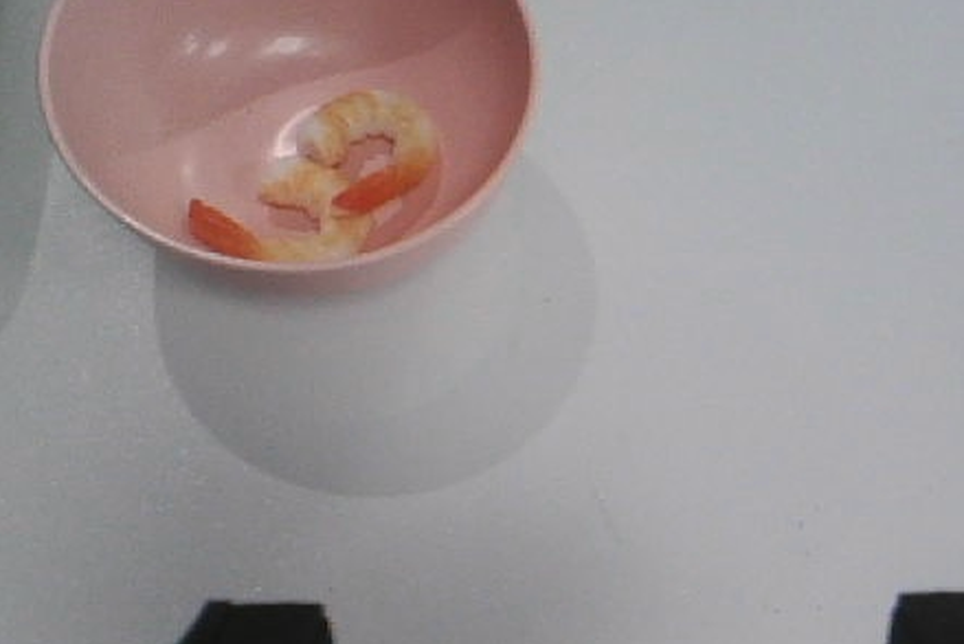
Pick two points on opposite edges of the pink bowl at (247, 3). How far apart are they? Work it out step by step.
Physical size: about 13.2 cm
Edges: (40, 78), (534, 78)
Size in pixels = 534 - 40 = 494 px
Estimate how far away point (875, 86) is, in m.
0.397
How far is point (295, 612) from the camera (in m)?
0.097
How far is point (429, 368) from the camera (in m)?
0.336
